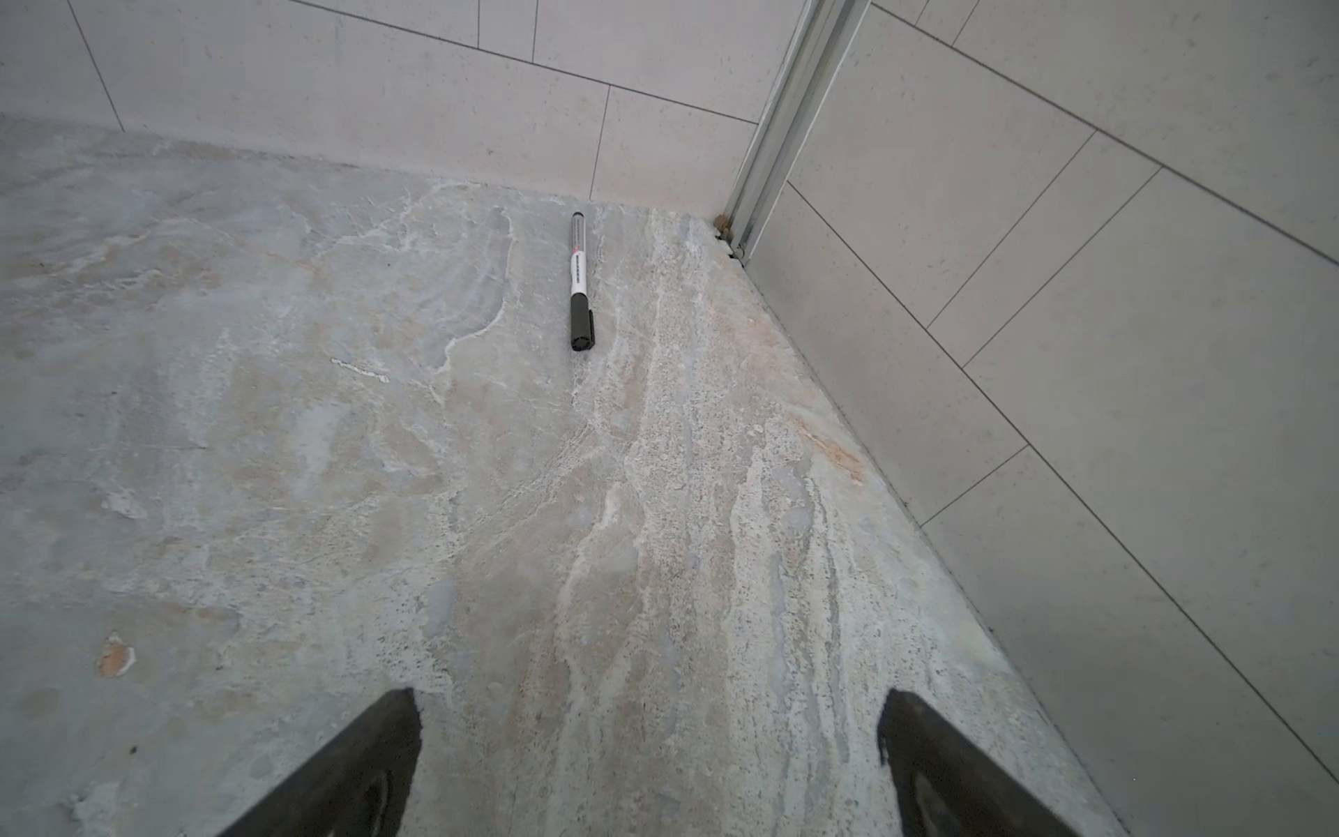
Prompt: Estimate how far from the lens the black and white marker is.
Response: Roughly 281 millimeters.

